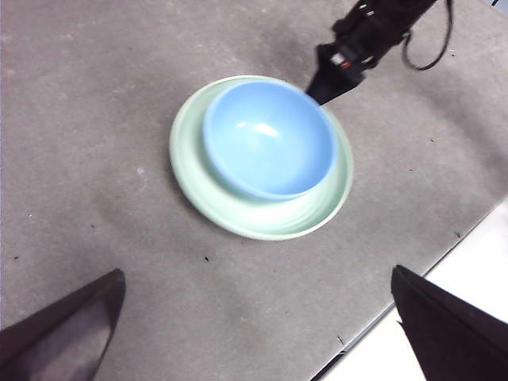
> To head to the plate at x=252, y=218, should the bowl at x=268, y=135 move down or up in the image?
down
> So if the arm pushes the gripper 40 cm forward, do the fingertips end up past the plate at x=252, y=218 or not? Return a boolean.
true
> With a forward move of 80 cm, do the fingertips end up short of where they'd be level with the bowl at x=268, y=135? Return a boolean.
false
